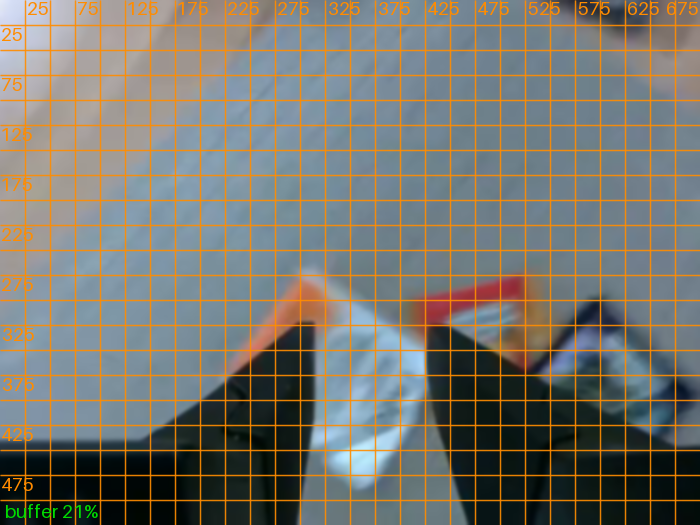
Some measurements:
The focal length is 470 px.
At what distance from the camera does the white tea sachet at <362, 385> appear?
About 217 mm
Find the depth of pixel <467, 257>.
About 236 mm
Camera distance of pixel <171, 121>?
About 243 mm
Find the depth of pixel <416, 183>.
About 244 mm
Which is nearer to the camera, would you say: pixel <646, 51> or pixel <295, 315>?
Pixel <295, 315>
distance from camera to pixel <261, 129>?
About 246 mm
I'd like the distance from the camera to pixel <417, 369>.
About 221 mm
